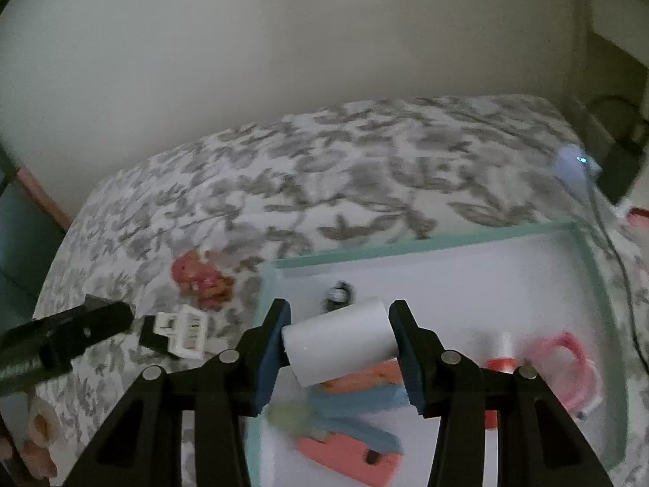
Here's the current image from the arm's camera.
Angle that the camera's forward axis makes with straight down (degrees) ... 37 deg
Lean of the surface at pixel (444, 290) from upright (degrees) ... 90 deg
